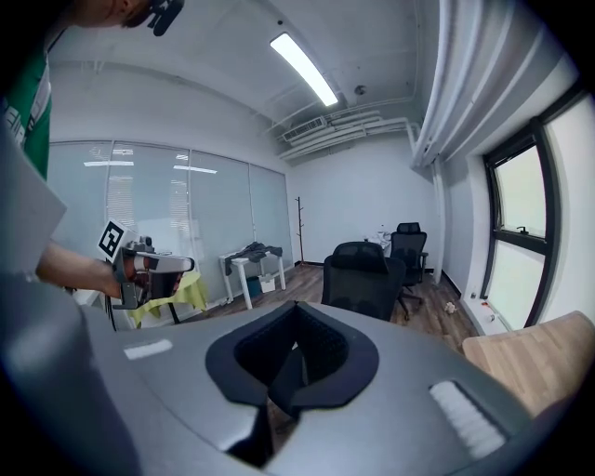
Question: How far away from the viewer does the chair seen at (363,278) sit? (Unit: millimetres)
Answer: 767 mm

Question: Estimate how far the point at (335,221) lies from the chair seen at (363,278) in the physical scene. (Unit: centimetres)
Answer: 225.6 cm

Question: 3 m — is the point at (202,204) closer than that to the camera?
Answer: Yep

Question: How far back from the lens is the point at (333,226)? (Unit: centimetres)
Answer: 295.7 cm

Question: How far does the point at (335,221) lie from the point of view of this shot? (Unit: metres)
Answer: 2.930 m

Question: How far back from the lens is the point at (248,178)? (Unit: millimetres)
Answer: 2439 mm

